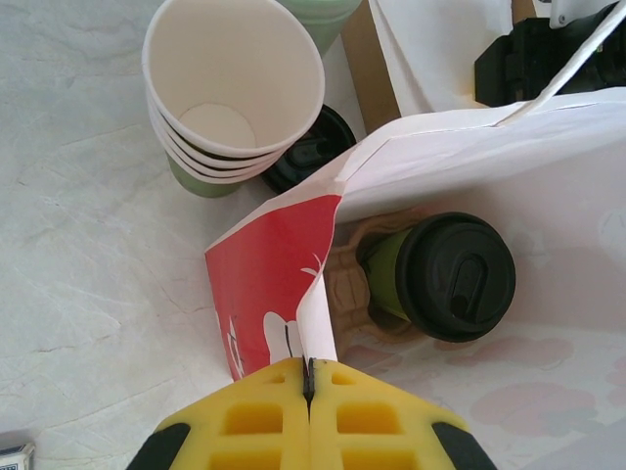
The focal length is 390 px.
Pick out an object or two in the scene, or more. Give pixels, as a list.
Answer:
- bag (264, 284)

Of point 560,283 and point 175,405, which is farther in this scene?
point 175,405

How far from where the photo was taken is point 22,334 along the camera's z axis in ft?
0.884

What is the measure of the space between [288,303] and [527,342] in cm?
20.1

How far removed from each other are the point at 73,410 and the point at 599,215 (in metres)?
0.365

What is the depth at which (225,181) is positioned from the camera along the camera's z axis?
0.226 meters

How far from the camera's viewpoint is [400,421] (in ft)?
0.215

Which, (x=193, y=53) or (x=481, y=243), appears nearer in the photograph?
(x=193, y=53)

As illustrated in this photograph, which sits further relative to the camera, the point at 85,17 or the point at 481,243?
the point at 85,17

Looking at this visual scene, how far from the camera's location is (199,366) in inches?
12.04

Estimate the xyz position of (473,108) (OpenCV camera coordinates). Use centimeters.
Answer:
(16.5, -12.7, 37.9)

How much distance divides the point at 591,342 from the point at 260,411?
23.0 centimetres

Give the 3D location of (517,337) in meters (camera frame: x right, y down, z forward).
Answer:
(0.138, 0.066, 0.250)

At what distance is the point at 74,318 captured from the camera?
0.281 m

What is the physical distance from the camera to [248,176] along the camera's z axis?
23.1 centimetres

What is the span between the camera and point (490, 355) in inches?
9.83

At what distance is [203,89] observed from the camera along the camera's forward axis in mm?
259

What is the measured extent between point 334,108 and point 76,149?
9.04 inches
